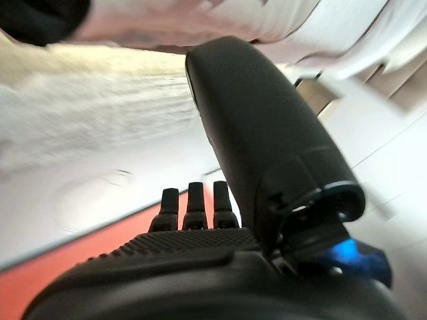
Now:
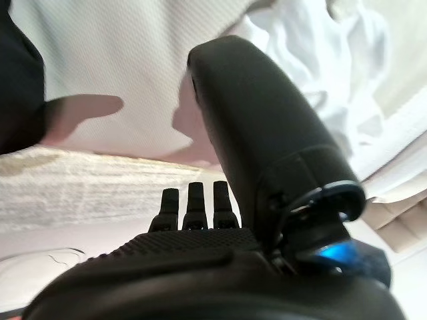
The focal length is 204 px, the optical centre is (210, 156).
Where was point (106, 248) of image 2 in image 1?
[147, 167]
